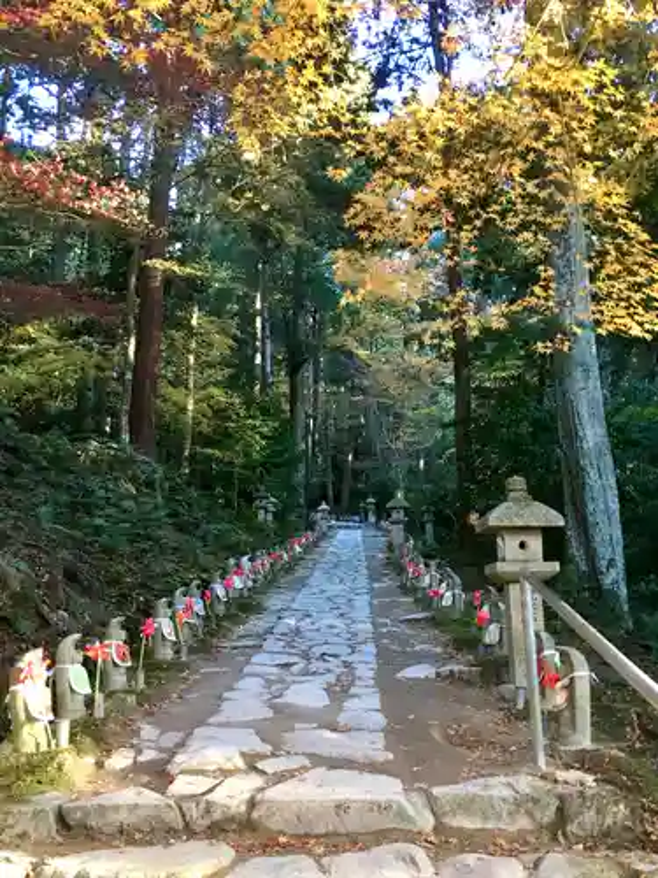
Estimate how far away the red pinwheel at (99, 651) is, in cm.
452.3
